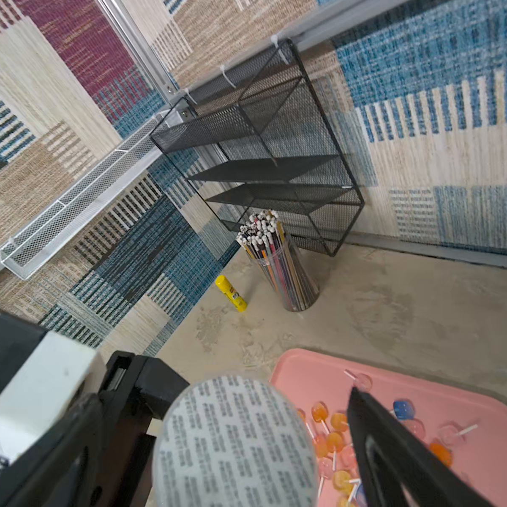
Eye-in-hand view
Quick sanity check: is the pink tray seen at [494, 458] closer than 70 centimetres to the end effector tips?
yes

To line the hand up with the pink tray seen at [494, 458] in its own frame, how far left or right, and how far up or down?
27.8 centimetres right, 22.5 centimetres down

